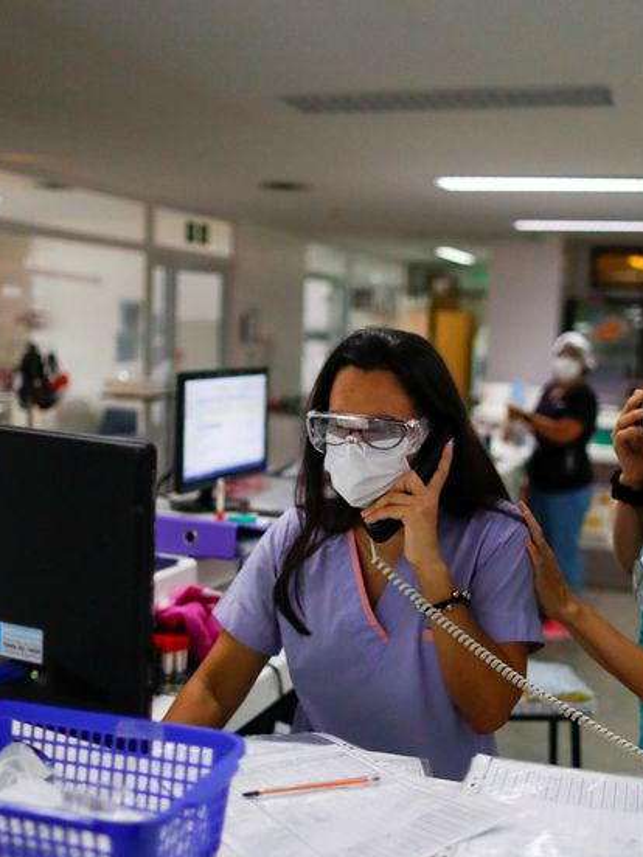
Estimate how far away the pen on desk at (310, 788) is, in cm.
130.9
